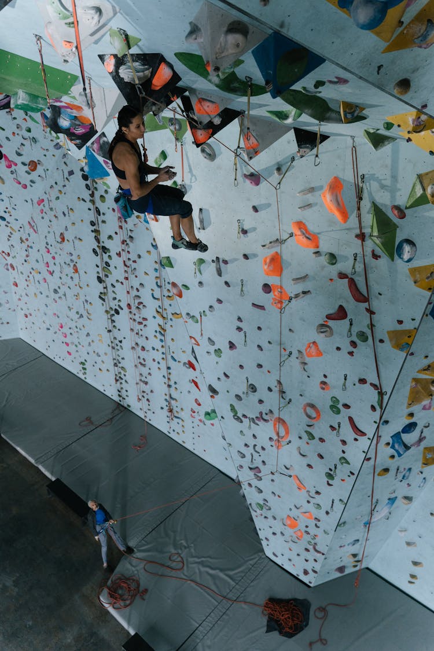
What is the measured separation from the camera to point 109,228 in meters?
5.03

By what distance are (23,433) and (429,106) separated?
5800mm

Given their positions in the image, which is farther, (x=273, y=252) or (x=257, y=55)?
(x=273, y=252)

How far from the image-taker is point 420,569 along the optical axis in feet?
13.9

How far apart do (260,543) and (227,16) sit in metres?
4.56

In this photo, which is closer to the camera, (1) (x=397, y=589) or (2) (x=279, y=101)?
(2) (x=279, y=101)

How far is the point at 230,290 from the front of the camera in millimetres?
3252

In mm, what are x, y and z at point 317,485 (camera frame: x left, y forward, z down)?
(-725, 3736, 1151)

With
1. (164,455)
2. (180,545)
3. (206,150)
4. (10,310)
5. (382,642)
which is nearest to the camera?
(206,150)

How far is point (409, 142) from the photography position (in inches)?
80.0

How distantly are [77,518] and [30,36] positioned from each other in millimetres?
4603

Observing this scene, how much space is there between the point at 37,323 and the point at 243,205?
5.18 meters

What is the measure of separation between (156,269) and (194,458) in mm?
2295

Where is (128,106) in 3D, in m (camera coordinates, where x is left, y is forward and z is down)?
(0.34, 1.99, -0.84)

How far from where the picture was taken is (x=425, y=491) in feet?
12.7

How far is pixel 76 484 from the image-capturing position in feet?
18.3

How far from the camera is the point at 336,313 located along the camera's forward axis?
9.11 ft

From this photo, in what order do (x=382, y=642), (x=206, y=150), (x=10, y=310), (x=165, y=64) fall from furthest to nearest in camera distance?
(x=10, y=310), (x=382, y=642), (x=206, y=150), (x=165, y=64)

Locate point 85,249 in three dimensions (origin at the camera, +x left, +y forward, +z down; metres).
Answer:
(1.39, 5.48, -0.80)

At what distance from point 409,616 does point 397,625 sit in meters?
0.14

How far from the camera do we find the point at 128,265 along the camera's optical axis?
508 centimetres

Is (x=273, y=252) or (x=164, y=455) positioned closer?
(x=273, y=252)

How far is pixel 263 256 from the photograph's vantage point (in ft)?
9.55
